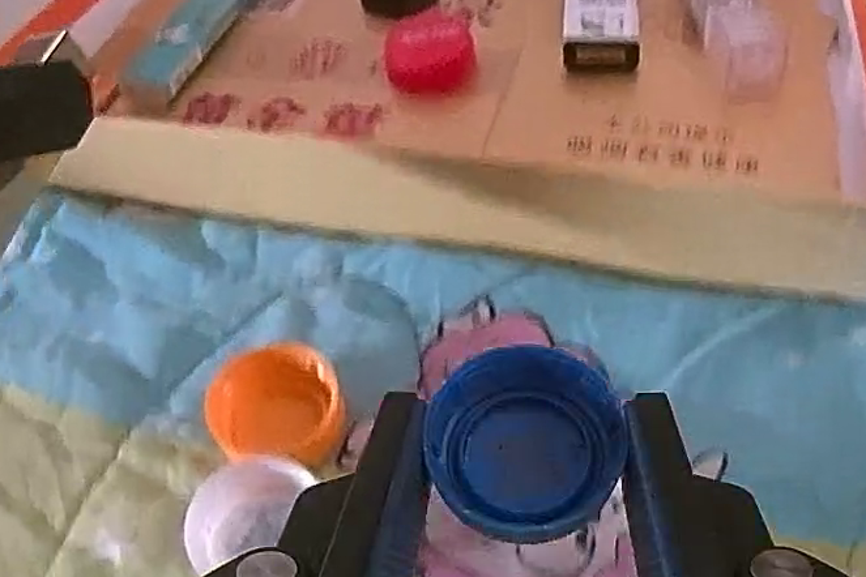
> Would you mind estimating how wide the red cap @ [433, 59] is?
About 3.0 centimetres across.
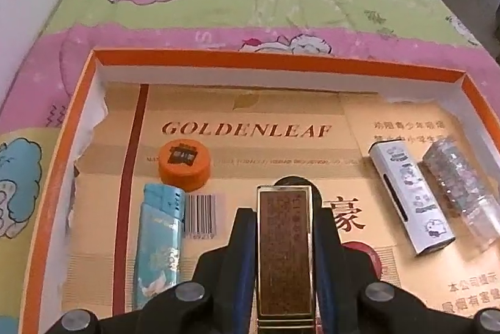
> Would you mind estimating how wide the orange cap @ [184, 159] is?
About 2.9 centimetres across.
